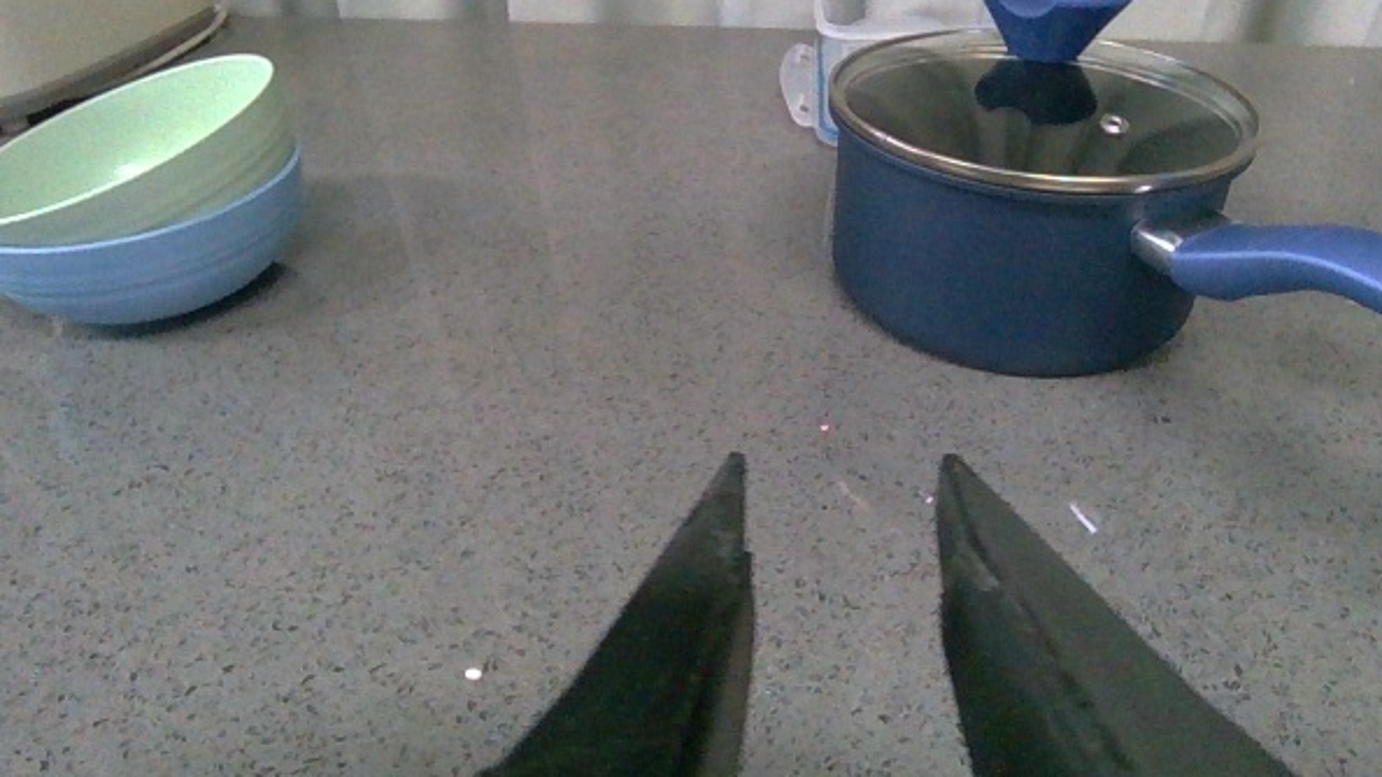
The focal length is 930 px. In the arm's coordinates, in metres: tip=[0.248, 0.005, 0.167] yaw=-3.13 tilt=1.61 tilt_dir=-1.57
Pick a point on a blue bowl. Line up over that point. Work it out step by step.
Blue bowl: pixel (168, 271)
Where the gripper would land: below the picture
Gap right in the picture ≈ -0.242 m
Gap up in the picture ≈ 0.248 m
Picture right, in the arm's axes = (cos(yaw), sin(yaw)) = (cos(-3.13), sin(-3.13)) = (-1.000, -0.012)
Picture up, in the arm's axes = (-sin(yaw), cos(yaw)) = (0.012, -1.000)
Move = gap right * picture right + gap up * picture up = -0.242 * (-1.000, -0.012) + 0.248 * (0.012, -1.000) = (0.245, -0.245) m
Goal = tip + move = (0.248, 0.005) + (0.245, -0.245) = (0.493, -0.240) m
Length of the move = sqrt(0.245^2 + (-0.245)^2) = 0.346 m
Already lined up (within 0.02 m)? 0.346 >= 0.02, so no
